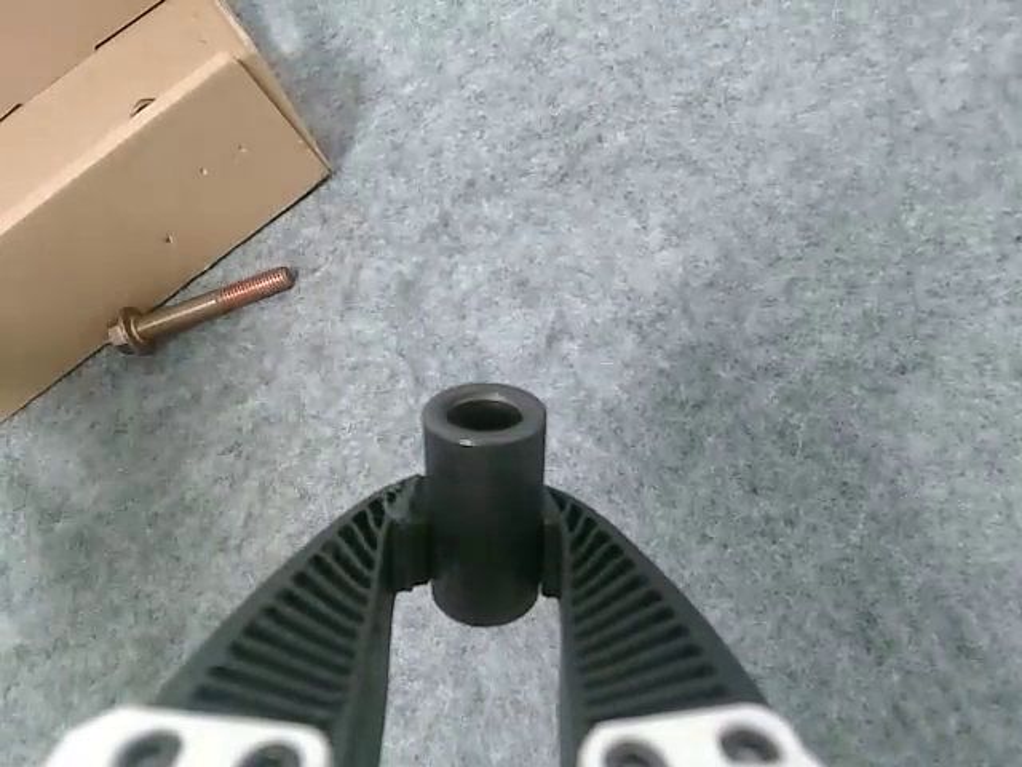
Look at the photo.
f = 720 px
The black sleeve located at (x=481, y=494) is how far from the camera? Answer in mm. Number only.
112
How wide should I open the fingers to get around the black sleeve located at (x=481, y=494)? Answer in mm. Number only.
19
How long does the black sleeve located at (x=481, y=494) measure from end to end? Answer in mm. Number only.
42
